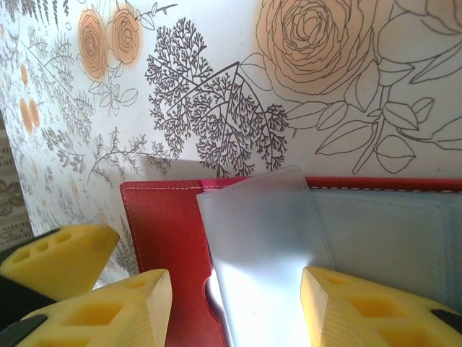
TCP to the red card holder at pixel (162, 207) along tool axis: 0.046 m.
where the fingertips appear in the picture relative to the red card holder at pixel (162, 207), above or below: Below.
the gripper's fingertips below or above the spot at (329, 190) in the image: Below.
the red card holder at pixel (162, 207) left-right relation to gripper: Left.
